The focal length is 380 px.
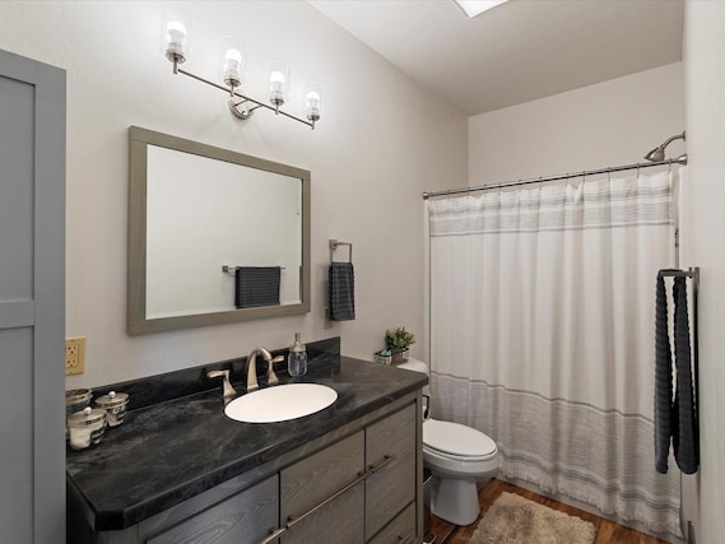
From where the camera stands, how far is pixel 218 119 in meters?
1.58

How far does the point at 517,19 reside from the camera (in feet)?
6.81

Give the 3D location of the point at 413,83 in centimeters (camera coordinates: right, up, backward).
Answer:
(36, 132, -268)

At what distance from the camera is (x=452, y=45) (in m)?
2.31

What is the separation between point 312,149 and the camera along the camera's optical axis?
1970mm

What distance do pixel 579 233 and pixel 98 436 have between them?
238 cm

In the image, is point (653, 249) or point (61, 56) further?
point (653, 249)

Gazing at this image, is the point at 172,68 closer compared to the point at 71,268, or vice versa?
the point at 71,268

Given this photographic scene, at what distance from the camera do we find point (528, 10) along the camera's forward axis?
79.0 inches

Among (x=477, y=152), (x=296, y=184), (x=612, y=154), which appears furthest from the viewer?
(x=477, y=152)

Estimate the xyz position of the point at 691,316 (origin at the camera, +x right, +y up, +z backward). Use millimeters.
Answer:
(1369, -186, -1594)

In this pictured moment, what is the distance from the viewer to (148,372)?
1.36 m

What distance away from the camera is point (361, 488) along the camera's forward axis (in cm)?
131

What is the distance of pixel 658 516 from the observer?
194 centimetres

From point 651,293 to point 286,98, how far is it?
2.06 metres

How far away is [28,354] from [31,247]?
0.66ft

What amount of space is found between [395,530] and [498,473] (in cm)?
124

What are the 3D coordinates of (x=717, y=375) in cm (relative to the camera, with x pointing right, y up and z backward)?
(75, -22, -80)

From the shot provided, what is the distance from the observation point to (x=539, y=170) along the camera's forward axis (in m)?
3.01

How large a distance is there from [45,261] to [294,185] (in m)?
1.24

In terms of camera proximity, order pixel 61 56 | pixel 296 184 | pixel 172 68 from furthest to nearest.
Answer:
pixel 296 184
pixel 172 68
pixel 61 56

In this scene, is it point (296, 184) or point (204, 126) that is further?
point (296, 184)

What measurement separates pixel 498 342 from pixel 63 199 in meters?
2.32
